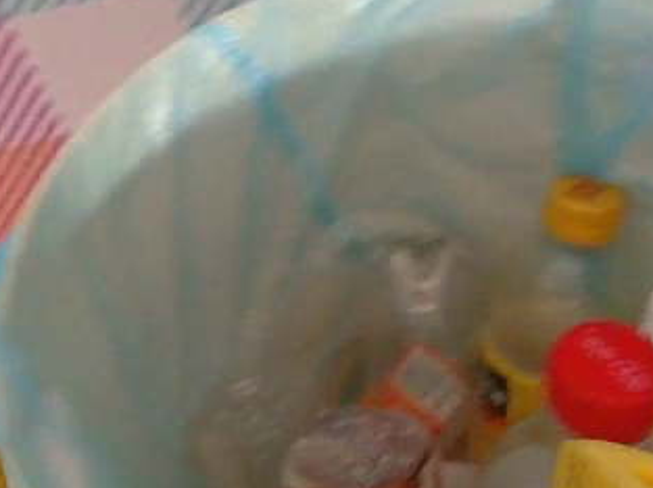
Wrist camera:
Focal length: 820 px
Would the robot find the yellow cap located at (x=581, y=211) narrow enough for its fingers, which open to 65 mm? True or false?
true
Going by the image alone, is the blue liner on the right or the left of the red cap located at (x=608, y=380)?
left
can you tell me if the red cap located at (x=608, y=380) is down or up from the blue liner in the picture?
down
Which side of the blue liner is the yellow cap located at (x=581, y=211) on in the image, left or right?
right
